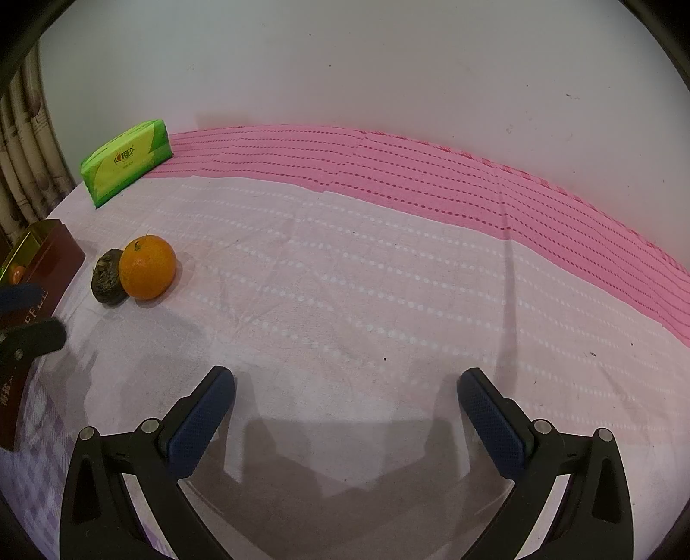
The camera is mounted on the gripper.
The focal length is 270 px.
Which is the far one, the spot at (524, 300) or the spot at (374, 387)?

spot at (524, 300)

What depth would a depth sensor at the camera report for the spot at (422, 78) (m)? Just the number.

0.207

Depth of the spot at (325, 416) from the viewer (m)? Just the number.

0.101

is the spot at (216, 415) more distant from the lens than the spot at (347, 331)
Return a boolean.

false

